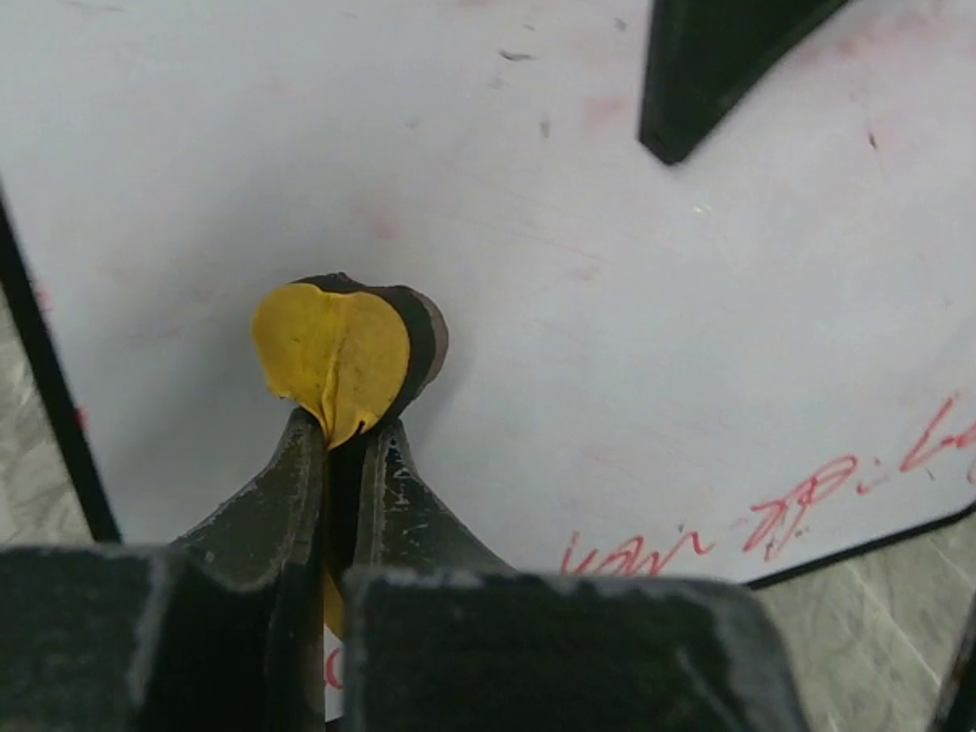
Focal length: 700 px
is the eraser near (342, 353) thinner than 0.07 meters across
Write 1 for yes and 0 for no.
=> 1
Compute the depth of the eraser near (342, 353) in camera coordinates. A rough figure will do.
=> The eraser near (342, 353) appears at a camera distance of 13 centimeters.
